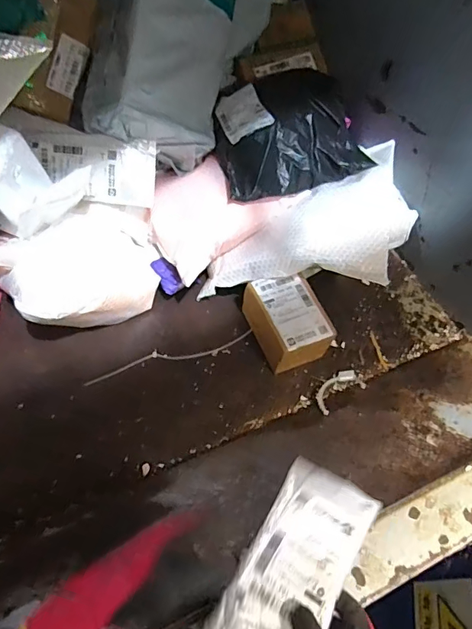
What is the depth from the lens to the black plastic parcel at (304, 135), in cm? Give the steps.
Edges: (218, 160), (346, 111)
Real span across the view: about 22.6 cm
Span in pixels = sqrt((346 - 218)^2 + (160 - 111)^2) = 137 px
Focal length: about 430 px
Distance = focal length * real span / span in pixels = 430 * 22.6 / 137 = 70.9 cm
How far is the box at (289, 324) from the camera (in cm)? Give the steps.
Edges: (266, 279), (308, 363)
Real span across the view: about 14.9 cm
Span in pixels = sqrt((308 - 266)^2 + (363 - 279)^2) = 94 px
Distance = focal length * real span / span in pixels = 430 * 14.9 / 94 = 68.2 cm
